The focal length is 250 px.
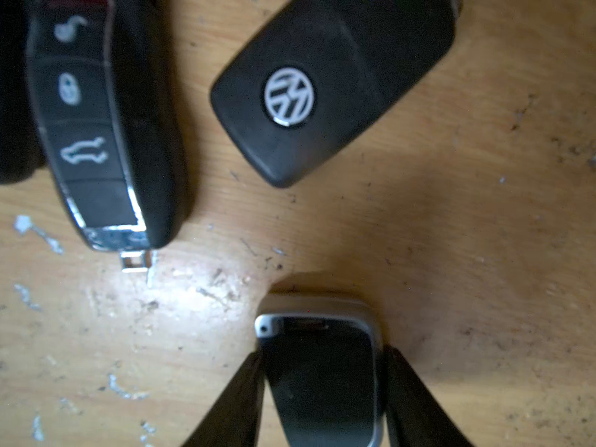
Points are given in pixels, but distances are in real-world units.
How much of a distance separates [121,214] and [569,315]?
0.517ft

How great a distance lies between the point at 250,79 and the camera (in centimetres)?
6.2

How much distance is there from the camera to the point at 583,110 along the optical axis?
7.3 centimetres

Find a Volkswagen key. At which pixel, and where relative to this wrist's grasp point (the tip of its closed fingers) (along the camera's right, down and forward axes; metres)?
[326,92], offset (-0.001, -0.080, -0.034)

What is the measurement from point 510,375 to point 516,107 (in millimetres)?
97

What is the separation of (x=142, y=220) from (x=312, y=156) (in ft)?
0.161

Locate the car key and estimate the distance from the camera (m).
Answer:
(320, 390), 0.084 m

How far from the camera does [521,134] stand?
75mm

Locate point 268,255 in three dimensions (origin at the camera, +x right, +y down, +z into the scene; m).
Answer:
(-0.010, 0.010, 0.088)

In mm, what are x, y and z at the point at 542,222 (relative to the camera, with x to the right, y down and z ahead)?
(87, 0, 82)

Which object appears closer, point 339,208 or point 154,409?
point 339,208

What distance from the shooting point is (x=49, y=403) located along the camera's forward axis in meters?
0.105

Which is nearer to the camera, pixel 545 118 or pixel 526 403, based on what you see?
pixel 545 118

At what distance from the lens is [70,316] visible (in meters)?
0.096

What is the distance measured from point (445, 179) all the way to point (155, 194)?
8.8cm

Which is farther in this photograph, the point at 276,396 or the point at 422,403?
the point at 276,396

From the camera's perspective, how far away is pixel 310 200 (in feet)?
0.273

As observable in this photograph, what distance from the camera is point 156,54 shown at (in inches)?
2.72

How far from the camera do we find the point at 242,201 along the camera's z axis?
0.084 meters
